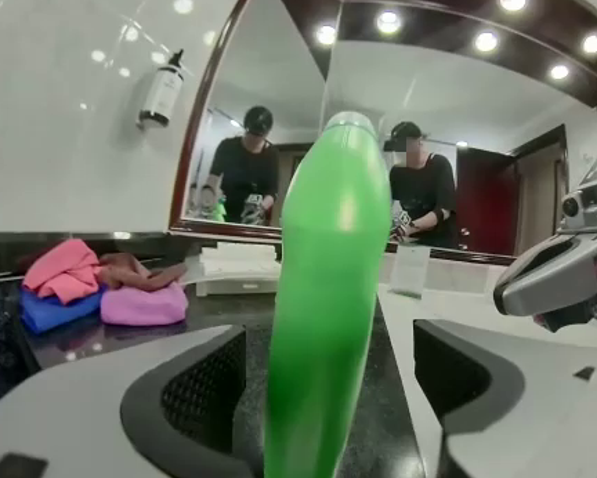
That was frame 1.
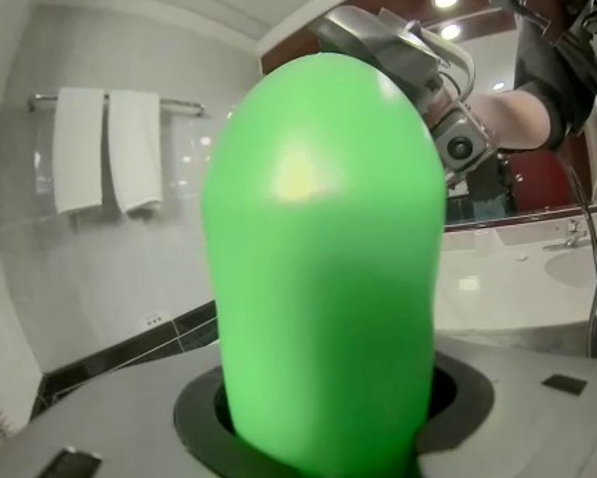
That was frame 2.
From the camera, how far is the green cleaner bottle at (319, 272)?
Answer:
49 millimeters
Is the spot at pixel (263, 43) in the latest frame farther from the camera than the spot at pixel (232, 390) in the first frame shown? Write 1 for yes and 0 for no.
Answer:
1
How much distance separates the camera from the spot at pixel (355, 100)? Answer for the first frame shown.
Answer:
1686 millimeters
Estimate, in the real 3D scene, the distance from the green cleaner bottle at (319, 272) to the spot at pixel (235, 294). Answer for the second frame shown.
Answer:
26 millimeters
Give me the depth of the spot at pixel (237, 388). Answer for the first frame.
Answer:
100 millimeters
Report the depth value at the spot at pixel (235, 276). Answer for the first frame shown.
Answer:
400 millimeters
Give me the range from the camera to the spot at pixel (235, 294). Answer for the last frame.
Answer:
59 millimeters
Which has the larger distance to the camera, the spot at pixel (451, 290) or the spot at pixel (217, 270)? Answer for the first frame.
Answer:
the spot at pixel (451, 290)
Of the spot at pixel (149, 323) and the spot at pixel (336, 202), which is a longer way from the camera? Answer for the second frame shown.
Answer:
the spot at pixel (149, 323)
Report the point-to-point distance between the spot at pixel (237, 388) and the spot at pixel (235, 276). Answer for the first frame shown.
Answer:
313 millimeters
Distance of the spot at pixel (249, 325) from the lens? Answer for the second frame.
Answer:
57 millimeters
